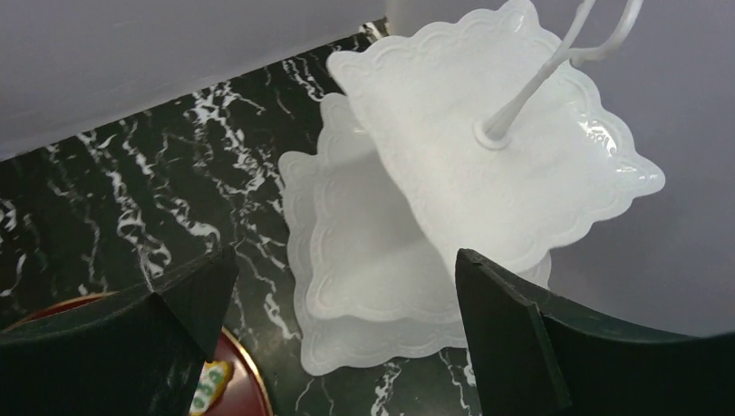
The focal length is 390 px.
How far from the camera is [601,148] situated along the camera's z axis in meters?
0.23

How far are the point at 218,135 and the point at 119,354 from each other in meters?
0.44

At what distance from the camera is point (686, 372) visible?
49mm

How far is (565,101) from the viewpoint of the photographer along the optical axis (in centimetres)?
23.6

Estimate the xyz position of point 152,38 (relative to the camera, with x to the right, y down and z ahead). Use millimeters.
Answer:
(-233, -183, 420)

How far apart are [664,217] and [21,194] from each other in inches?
25.07

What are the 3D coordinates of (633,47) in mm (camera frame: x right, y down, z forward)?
(204, -123, 302)

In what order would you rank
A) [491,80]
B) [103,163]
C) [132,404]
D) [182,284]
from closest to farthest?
[132,404] < [182,284] < [491,80] < [103,163]

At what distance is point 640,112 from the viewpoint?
1.047 ft

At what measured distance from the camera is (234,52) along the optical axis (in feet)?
1.61

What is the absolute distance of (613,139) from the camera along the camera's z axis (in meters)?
0.23

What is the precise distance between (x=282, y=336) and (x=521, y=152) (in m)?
0.30

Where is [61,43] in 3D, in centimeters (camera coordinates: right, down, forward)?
(-29.9, -16.0, 37.6)

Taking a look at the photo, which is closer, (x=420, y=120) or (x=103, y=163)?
(x=420, y=120)

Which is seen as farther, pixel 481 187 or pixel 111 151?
pixel 111 151

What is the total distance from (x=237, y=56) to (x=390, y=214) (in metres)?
0.32

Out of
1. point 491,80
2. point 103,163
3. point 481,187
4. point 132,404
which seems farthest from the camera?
point 103,163

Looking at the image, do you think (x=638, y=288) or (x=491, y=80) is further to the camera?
(x=638, y=288)

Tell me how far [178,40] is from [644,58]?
1.483ft

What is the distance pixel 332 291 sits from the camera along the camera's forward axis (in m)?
0.29

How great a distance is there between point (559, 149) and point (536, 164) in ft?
0.06

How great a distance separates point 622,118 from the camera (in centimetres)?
33.3

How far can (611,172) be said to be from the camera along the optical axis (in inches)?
8.62
